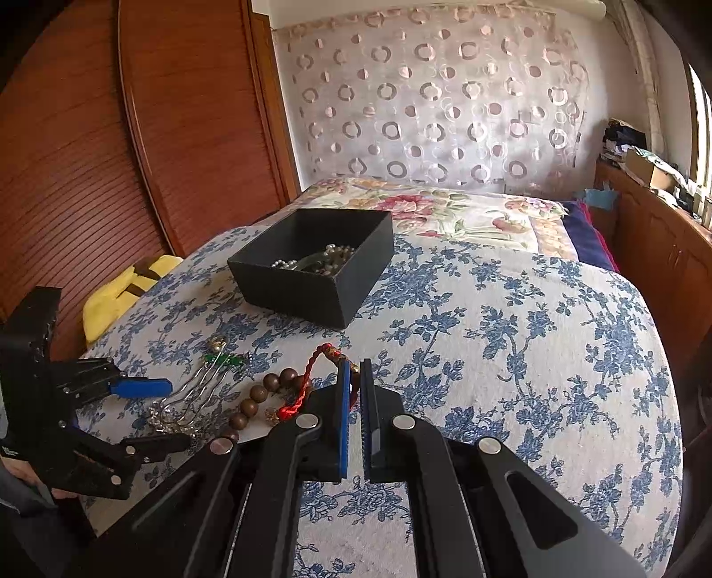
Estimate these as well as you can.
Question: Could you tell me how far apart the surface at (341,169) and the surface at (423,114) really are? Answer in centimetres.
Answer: Straight line: 84.6 cm.

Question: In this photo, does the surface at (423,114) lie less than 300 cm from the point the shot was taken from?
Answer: Yes.

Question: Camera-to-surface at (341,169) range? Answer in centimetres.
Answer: About 214.1 cm.

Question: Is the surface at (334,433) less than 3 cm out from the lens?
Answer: No.

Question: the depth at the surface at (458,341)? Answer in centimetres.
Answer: 20.8 cm.

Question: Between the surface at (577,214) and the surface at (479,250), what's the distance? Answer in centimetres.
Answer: Just about 113.5 cm.

